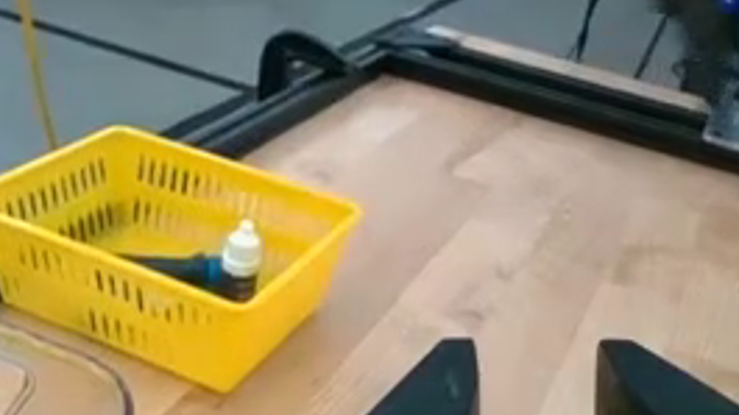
- Find the real distance, not the image one, between point [269, 90] and point [82, 29]. Round it.
- Looks like 270 centimeters.
- Determine whether point [82, 29] is positioned at a distance of less than 160 centimeters from the camera. Answer yes or no.
- No.
- What is the distance between the camera and point [439, 369]? Round it.
- Looks like 10 centimeters.
- Work out which of point [709, 277] and point [115, 118] is closer to the camera.
- Point [709, 277] is closer.
- Which has more distance from the camera: point [269, 90] or point [280, 6]?
- Point [280, 6] sits farther back.
